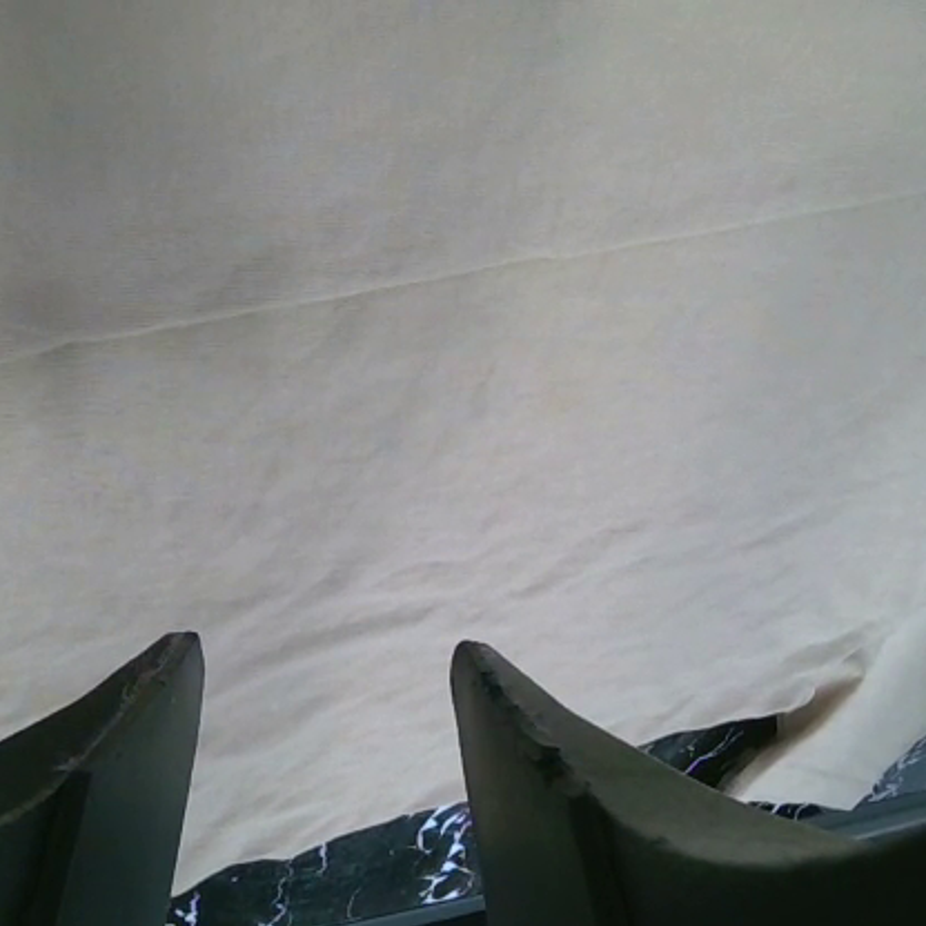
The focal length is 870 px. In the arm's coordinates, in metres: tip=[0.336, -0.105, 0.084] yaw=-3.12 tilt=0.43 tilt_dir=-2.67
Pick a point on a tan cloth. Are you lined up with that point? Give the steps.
Tan cloth: at (341, 339)
Going straight down, the gripper lands at: (212, 441)
Gap right in the picture ≈ 0.031 m
Gap up in the picture ≈ 0.020 m
Picture right, in the arm's axes = (cos(yaw), sin(yaw)) = (cos(-3.12), sin(-3.12)) = (-1.000, -0.022)
Picture up, in the arm's axes = (-sin(yaw), cos(yaw)) = (0.022, -1.000)
Move = gap right * picture right + gap up * picture up = 0.031 * (-1.000, -0.022) + 0.020 * (0.022, -1.000) = (-0.031, -0.021) m
New position = tip + move = (0.336, -0.105) + (-0.031, -0.021) = (0.305, -0.126) m
Distance to move = sqrt((-0.031)^2 + (-0.021)^2) = 0.037 m
Lined up (within 0.02 m)? 0.037 >= 0.02, so no
